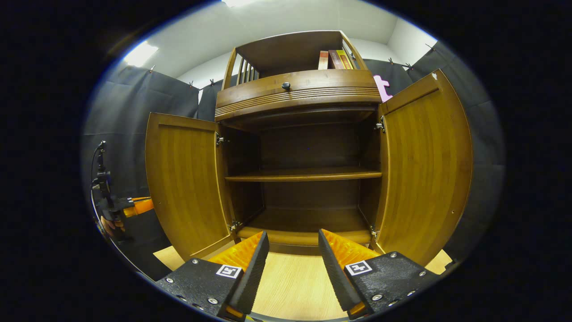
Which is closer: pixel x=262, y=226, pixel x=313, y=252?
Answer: pixel x=313, y=252
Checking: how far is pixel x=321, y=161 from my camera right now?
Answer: approximately 0.822 m
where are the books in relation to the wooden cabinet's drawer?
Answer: on the open shelf above it
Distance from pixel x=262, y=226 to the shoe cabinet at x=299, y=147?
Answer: approximately 0.545 m
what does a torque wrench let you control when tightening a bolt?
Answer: how much torque is applied
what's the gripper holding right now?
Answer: nothing, its jaws are empty
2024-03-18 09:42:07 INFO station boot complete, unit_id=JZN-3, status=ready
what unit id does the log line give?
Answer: JZN-3
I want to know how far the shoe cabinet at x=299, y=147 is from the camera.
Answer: approximately 0.849 m
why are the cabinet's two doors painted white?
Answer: they aren't, they're brown wood
